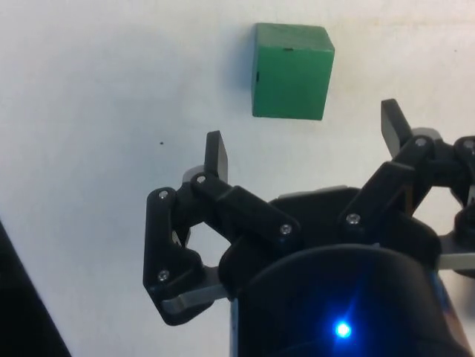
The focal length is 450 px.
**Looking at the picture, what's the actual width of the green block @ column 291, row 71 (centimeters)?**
Roughly 5.0 centimeters.

